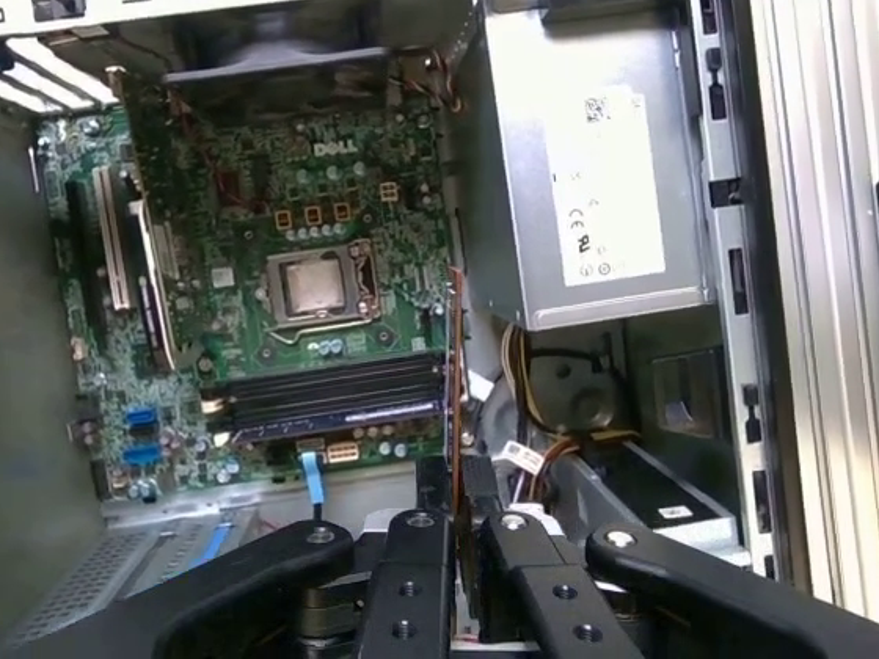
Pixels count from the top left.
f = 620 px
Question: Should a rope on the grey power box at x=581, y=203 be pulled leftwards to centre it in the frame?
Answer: yes

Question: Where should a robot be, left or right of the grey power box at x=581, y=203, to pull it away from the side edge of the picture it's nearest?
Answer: left

